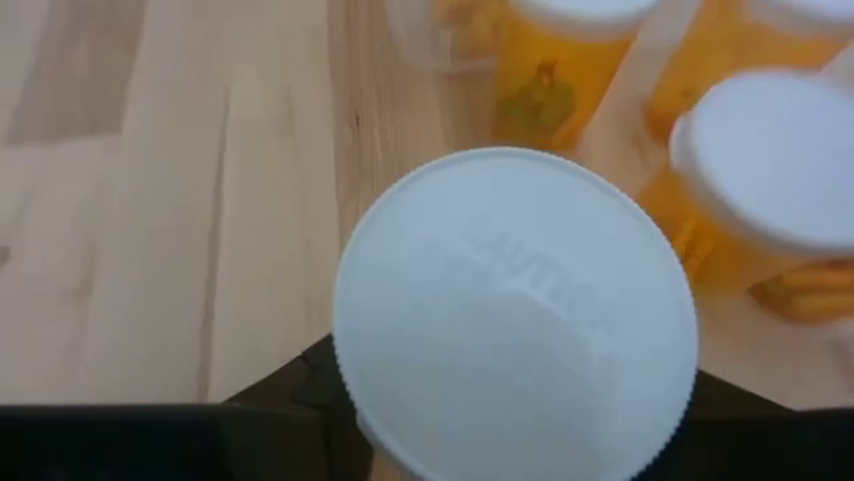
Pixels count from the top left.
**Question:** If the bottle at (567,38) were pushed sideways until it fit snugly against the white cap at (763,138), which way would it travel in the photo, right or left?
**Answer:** right

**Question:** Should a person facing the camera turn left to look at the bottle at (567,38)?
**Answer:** yes

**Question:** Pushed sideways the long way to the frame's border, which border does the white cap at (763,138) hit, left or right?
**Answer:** left

